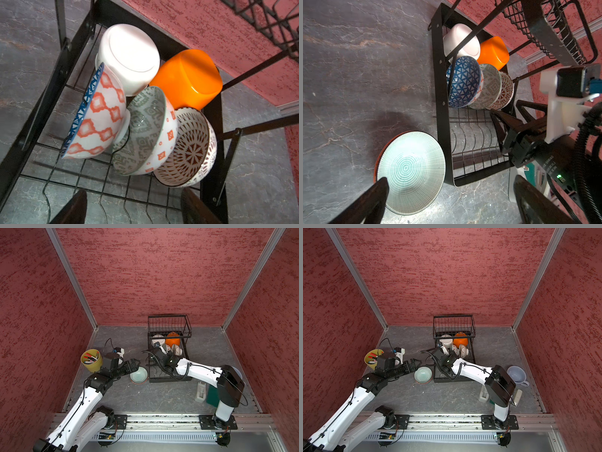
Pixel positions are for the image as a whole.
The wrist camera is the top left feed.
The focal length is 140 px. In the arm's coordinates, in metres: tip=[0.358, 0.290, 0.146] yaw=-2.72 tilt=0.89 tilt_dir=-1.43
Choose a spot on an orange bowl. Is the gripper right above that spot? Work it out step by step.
Orange bowl: at (186, 80)
Where the gripper would land: (104, 186)
Offset right in the picture ~ 0.101 m
Offset up in the picture ~ 0.135 m
Picture right, in the arm's axes = (cos(yaw), sin(yaw)) = (cos(-2.72), sin(-2.72)) = (-0.912, -0.409)
Picture up, in the arm's axes = (-sin(yaw), cos(yaw)) = (0.409, -0.912)
Move = offset right * picture right + offset up * picture up = 0.101 * (-0.912, -0.409) + 0.135 * (0.409, -0.912) = (-0.037, -0.164) m
Target = tip + move = (0.358, 0.290) + (-0.037, -0.164) = (0.321, 0.126) m
Length of the move = sqrt((-0.037)**2 + (-0.164)**2) = 0.168 m
Lined up (within 0.02 m)? 0.168 >= 0.02, so no
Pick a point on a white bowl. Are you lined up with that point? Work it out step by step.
White bowl: at (127, 57)
Where the gripper would land: (104, 186)
Offset right in the picture ~ 0.015 m
Offset up in the picture ~ 0.168 m
Picture right, in the arm's axes = (cos(yaw), sin(yaw)) = (cos(-2.72), sin(-2.72)) = (-0.912, -0.409)
Picture up, in the arm's axes = (-sin(yaw), cos(yaw)) = (0.409, -0.912)
Move = offset right * picture right + offset up * picture up = 0.015 * (-0.912, -0.409) + 0.168 * (0.409, -0.912) = (0.055, -0.159) m
Target = tip + move = (0.358, 0.290) + (0.055, -0.159) = (0.413, 0.131) m
Length of the move = sqrt(0.055**2 + (-0.159)**2) = 0.168 m
Lined up (within 0.02 m)? 0.168 >= 0.02, so no
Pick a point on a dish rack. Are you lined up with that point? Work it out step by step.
Dish rack: at (24, 137)
Where the gripper would land: (104, 186)
Offset right in the picture ~ -0.092 m
Offset up in the picture ~ 0.047 m
Picture right, in the arm's axes = (cos(yaw), sin(yaw)) = (cos(-2.72), sin(-2.72)) = (-0.912, -0.409)
Picture up, in the arm's axes = (-sin(yaw), cos(yaw)) = (0.409, -0.912)
Move = offset right * picture right + offset up * picture up = -0.092 * (-0.912, -0.409) + 0.047 * (0.409, -0.912) = (0.103, -0.005) m
Target = tip + move = (0.358, 0.290) + (0.103, -0.005) = (0.461, 0.285) m
Length of the move = sqrt(0.103**2 + (-0.005)**2) = 0.103 m
Lined up (within 0.02 m)? 0.103 >= 0.02, so no
